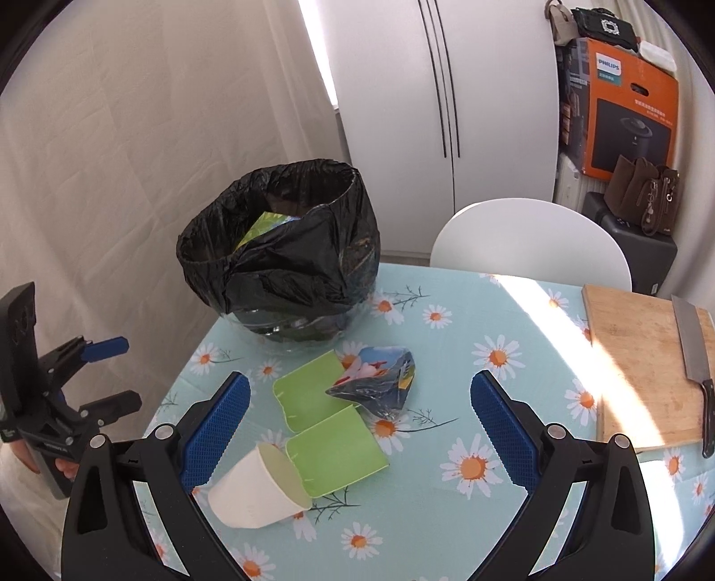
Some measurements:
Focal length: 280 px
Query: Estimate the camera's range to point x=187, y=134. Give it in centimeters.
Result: Looks like 49.2 cm.
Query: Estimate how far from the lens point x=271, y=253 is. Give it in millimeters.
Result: I'd say 222 mm.
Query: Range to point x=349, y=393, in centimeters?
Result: Its depth is about 26.9 cm.
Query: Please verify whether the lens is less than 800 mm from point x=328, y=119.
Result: No.
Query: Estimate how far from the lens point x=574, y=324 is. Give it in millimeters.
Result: That's 290 mm.
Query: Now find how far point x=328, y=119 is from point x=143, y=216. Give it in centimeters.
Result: That's roughly 91.7 cm.
